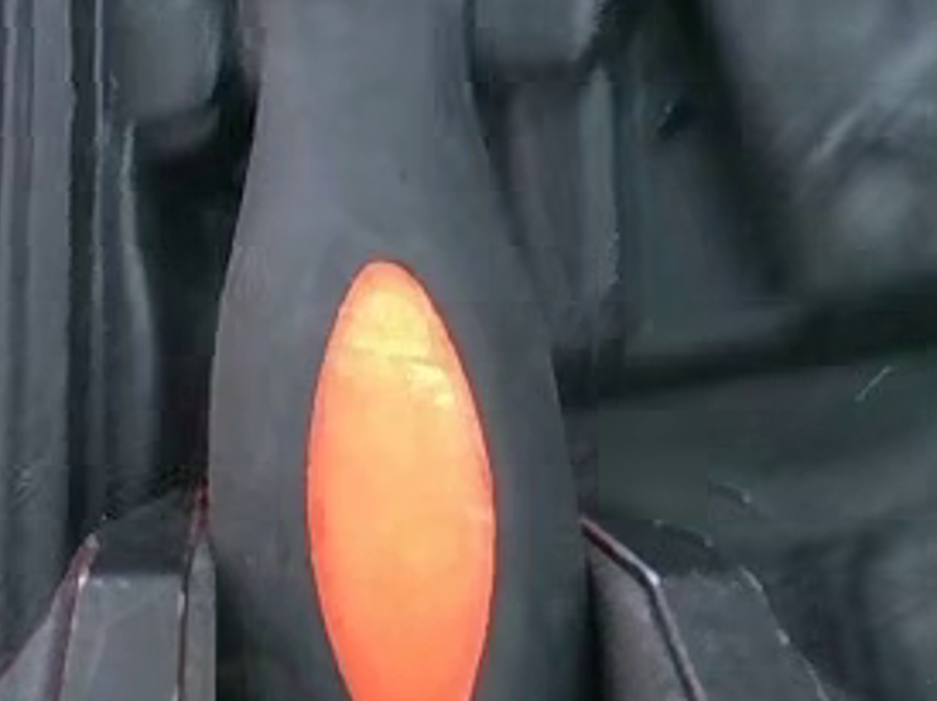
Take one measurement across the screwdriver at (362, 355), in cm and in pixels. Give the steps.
True size ~ 2.1 cm
Edge pixels: (215, 363), (547, 346)
Size in pixels = sqrt((547 - 215)**2 + (363 - 346)**2) = 332 px
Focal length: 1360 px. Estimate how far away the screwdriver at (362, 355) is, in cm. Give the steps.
Distance from the camera = focal length * true size / size in pixels = 1360 * 2.1 / 332 = 8.6 cm
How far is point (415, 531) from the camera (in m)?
0.08
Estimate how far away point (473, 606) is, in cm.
7.7
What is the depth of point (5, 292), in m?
0.14
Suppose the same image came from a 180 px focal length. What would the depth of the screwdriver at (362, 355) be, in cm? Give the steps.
Distance from the camera = focal length * true size / size in pixels = 180 * 2.1 / 332 = 1.1 cm
